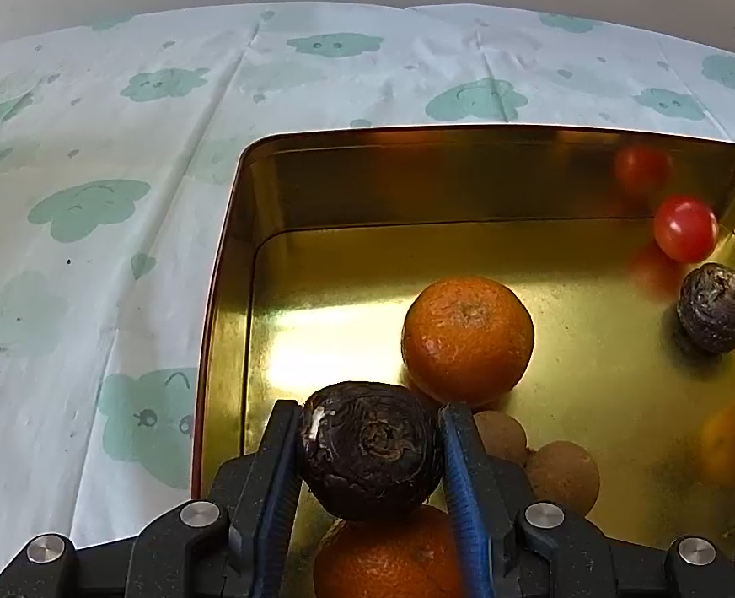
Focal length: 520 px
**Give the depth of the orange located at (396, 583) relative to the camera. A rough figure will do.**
10 centimetres

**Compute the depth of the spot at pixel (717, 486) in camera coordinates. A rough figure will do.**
14 centimetres

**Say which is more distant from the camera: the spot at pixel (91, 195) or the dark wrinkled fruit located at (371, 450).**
The spot at pixel (91, 195)

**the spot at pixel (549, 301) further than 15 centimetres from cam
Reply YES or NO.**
YES

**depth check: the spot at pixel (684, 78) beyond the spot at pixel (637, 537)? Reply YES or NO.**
YES

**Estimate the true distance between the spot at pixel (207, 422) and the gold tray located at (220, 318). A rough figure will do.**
3 centimetres

